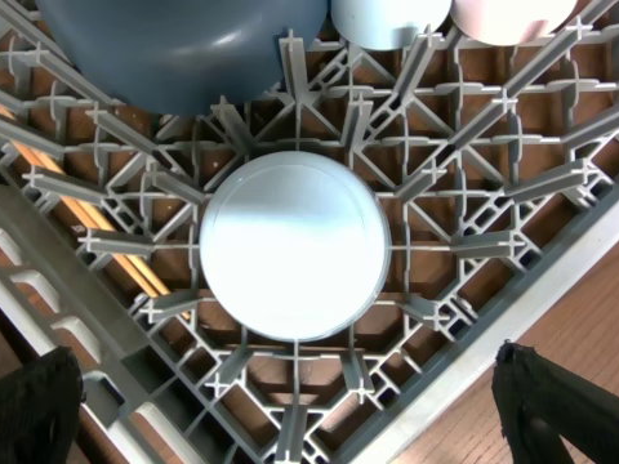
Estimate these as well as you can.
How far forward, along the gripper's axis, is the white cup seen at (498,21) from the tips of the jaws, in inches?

8.1 inches

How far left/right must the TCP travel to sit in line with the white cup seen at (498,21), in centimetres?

right 12.9 centimetres

